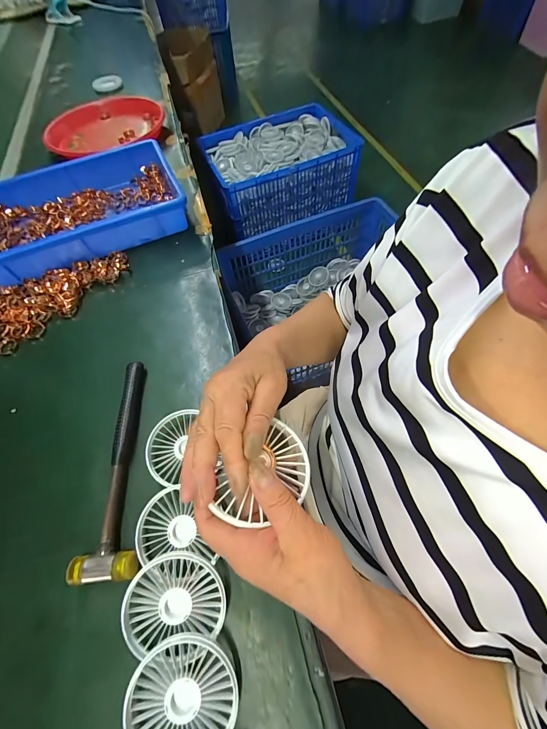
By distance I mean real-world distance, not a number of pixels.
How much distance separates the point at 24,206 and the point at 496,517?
0.844 meters

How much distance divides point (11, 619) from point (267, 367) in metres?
0.342

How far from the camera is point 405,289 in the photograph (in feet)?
0.800

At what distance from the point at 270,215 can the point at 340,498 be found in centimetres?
134.5

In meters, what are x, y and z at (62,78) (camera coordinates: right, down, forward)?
(-0.638, -0.866, 0.881)

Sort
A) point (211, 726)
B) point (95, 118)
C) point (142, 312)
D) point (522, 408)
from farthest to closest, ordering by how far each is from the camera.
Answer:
point (95, 118) → point (142, 312) → point (211, 726) → point (522, 408)

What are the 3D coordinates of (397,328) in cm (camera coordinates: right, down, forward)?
(10.5, -3.0, 24.6)

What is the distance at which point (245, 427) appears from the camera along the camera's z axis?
0.722 ft

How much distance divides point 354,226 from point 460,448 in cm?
115.4

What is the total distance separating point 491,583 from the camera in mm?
174

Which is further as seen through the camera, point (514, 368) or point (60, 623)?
point (60, 623)

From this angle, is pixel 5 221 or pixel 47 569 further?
pixel 5 221

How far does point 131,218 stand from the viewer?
0.471 metres

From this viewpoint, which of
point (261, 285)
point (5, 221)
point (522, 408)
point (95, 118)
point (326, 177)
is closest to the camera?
point (522, 408)

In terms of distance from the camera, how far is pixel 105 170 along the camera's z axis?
22.83 inches

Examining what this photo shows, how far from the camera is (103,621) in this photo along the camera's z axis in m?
0.274

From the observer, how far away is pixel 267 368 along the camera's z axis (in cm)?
24.8

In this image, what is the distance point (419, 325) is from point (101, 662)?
1.306 feet

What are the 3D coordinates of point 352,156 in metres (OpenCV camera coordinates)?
(0.355, -0.931, 1.304)

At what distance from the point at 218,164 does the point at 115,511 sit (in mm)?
1416

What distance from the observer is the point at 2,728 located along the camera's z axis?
0.242 meters

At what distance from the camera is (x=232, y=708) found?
0.791 feet
